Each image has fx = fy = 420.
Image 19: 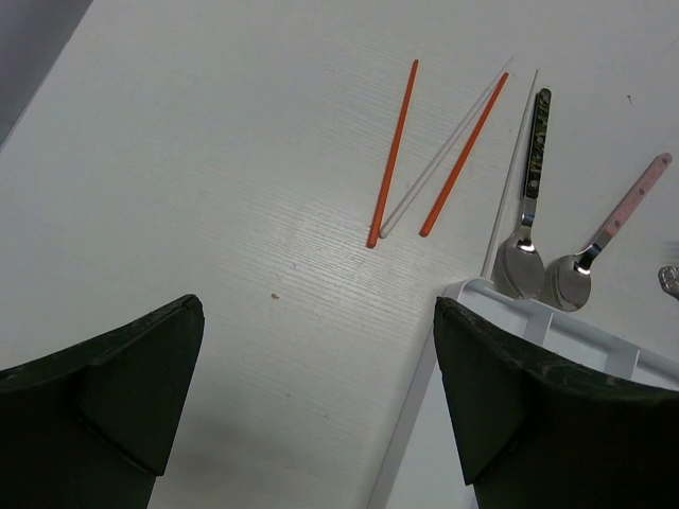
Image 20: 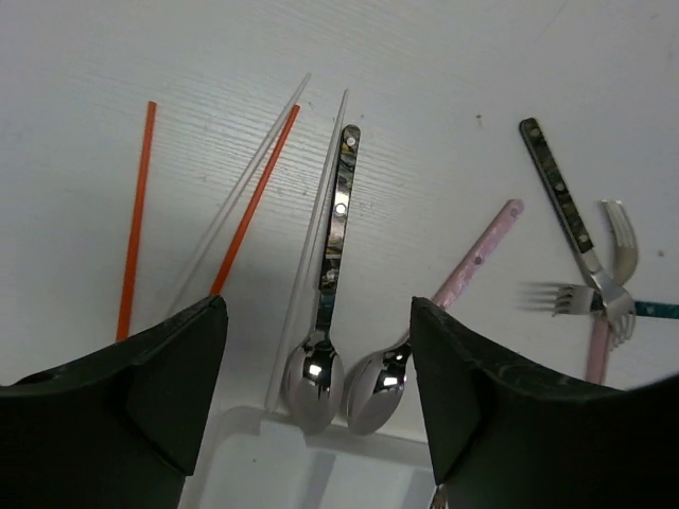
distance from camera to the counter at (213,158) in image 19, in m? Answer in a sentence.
The camera is separated from the counter at (213,158) in image 19 by 0.357 metres.
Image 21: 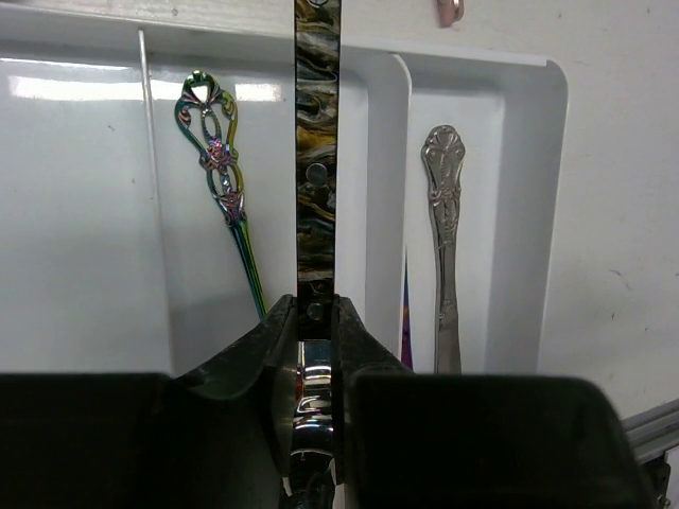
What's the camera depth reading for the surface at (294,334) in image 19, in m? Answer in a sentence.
From the lens, the surface at (294,334) in image 19 is about 0.340 metres away.
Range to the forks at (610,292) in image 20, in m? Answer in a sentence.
Seen from the camera, the forks at (610,292) in image 20 lies at a depth of 0.333 metres.
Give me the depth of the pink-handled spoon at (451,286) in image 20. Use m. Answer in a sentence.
From where the picture was taken, the pink-handled spoon at (451,286) in image 20 is about 0.312 metres away.
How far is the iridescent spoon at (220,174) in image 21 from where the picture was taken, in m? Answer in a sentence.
Measured from the camera, the iridescent spoon at (220,174) in image 21 is 0.184 metres away.
